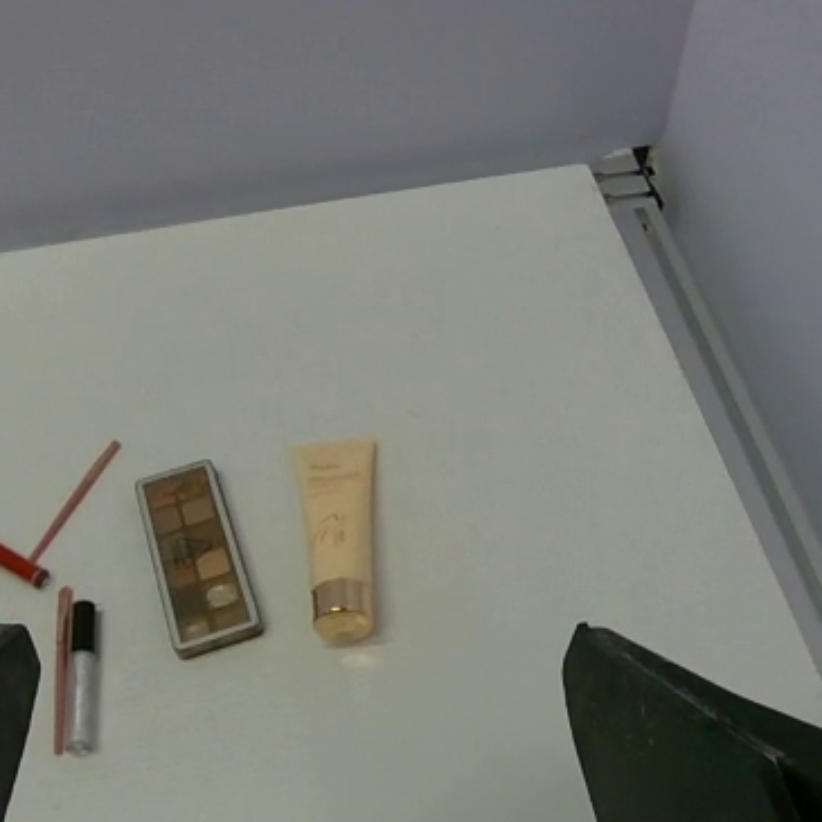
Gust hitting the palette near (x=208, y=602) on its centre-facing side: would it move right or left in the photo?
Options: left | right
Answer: left
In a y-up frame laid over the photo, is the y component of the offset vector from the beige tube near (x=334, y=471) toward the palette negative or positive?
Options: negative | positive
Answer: negative
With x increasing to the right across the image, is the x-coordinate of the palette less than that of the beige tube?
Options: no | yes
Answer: yes
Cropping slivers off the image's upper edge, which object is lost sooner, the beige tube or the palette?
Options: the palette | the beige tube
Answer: the beige tube
